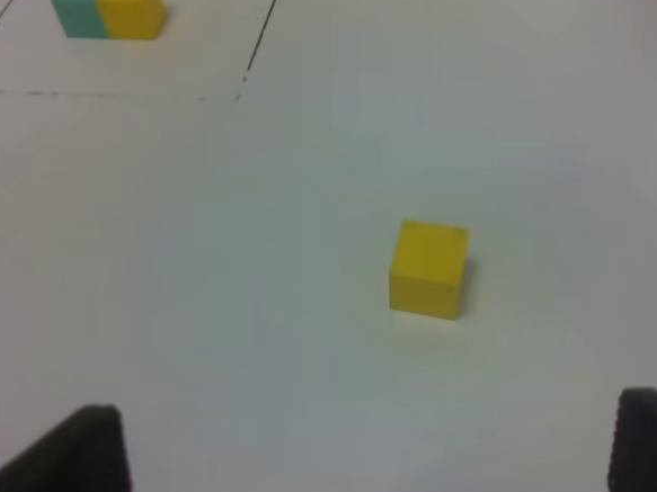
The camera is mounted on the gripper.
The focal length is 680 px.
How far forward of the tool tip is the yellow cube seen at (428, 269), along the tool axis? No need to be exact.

25 centimeters

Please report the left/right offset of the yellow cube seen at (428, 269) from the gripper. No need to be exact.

6 centimeters right

